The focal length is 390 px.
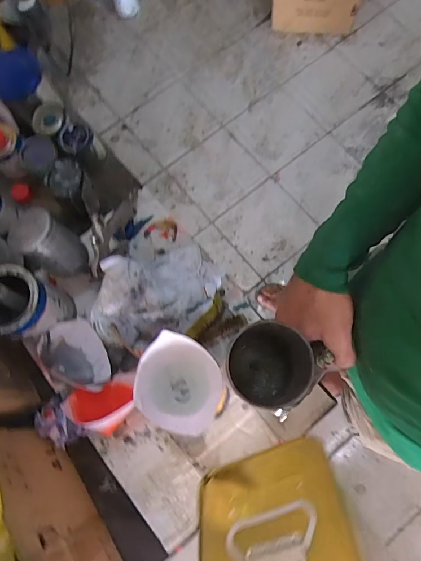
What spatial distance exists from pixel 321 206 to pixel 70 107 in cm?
101.8

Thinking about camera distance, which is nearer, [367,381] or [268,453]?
[268,453]

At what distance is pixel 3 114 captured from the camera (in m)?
0.788

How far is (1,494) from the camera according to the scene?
17.64 inches

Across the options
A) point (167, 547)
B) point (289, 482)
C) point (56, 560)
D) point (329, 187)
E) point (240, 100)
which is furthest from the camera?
point (240, 100)

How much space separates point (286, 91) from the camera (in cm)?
161.4

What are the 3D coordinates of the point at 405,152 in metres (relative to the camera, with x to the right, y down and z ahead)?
(0.179, -0.116, 0.353)

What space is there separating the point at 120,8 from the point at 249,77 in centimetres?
66.7

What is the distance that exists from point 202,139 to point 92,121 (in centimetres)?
54.4

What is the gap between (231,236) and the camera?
1.521m

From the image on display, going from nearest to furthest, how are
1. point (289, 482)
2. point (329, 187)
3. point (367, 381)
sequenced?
point (289, 482)
point (367, 381)
point (329, 187)

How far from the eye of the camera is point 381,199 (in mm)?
365

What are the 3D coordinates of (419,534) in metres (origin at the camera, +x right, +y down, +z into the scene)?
(0.660, 0.803, 1.130)

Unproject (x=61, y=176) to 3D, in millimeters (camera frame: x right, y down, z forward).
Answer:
(-254, -177, 713)

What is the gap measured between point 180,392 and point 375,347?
1.024 ft

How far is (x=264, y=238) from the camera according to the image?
1.484m

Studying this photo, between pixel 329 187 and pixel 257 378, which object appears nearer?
pixel 257 378

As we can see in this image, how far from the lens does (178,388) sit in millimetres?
571

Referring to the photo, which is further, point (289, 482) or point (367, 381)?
point (367, 381)

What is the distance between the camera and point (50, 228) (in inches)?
24.81

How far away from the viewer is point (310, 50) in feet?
5.416

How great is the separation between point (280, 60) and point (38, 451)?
5.393ft

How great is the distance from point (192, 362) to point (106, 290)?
7.31 inches
